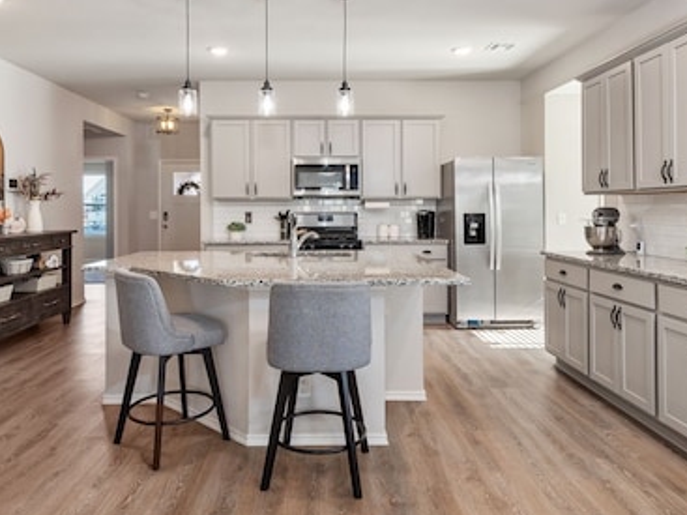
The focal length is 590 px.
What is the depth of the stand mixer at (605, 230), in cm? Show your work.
Edges: (603, 206), (603, 254)
Actual size ≈ 34.2 cm
Size in the image = 254 - 206 = 48 px
Distance from the camera = focal length × actual size / size in the image = 590 × 34.2 / 48 = 420.4 cm
